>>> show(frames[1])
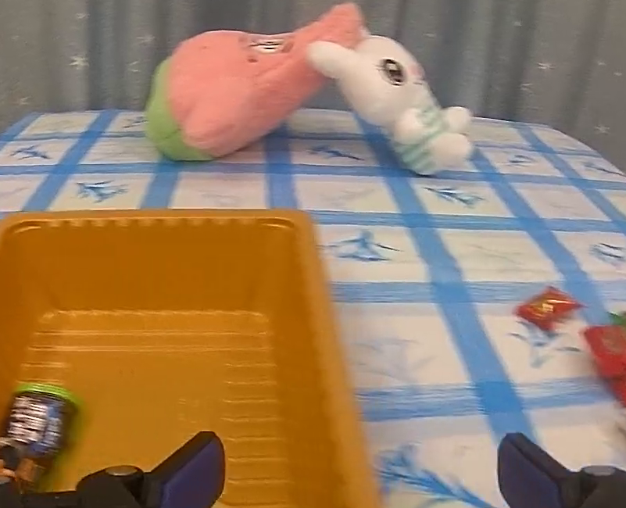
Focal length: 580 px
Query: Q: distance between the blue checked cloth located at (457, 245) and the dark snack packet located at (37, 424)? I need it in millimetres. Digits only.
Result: 360
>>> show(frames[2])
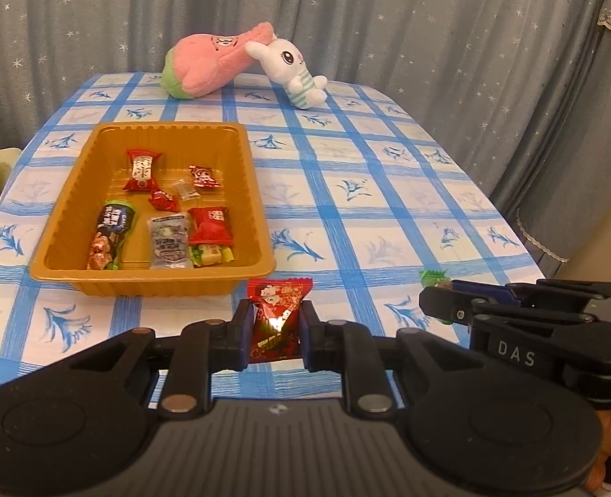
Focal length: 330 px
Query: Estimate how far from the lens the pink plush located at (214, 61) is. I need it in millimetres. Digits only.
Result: 551
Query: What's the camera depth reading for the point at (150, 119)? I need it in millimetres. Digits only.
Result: 527
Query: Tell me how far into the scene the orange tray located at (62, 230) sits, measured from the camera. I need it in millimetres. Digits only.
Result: 258
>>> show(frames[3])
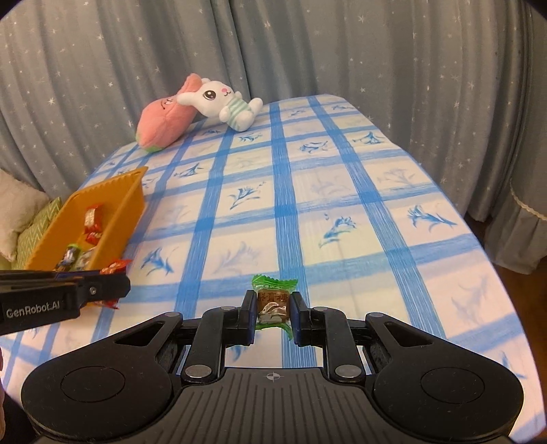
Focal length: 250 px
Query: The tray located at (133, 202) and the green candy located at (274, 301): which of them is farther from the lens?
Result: tray
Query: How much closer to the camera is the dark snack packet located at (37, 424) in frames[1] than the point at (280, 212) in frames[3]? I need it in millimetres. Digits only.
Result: 71
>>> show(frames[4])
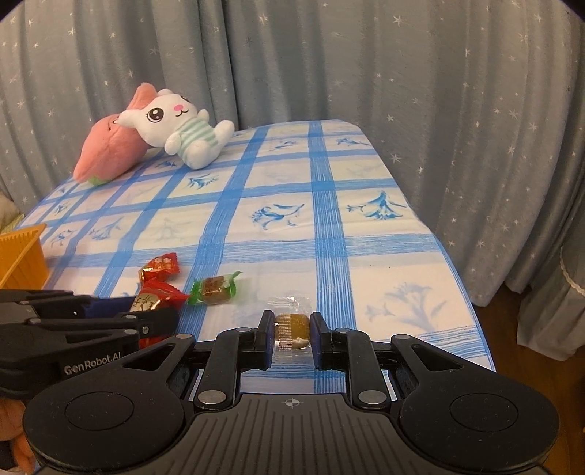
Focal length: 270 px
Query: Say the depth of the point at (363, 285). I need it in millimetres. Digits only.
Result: 213
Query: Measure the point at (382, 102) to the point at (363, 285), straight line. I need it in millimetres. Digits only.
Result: 576
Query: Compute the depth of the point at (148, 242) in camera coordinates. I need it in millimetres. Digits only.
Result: 288
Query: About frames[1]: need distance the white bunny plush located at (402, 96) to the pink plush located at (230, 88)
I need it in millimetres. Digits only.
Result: 168
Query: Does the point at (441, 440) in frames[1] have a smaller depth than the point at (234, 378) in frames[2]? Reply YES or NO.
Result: NO
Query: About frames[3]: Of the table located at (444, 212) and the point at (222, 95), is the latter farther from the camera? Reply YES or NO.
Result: YES
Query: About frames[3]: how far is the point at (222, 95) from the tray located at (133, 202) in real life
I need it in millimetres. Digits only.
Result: 331
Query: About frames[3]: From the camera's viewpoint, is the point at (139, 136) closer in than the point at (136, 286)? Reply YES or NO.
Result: NO
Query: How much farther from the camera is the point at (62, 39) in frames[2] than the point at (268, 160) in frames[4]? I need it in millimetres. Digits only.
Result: 166
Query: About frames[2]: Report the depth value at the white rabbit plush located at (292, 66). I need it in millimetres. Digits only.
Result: 581
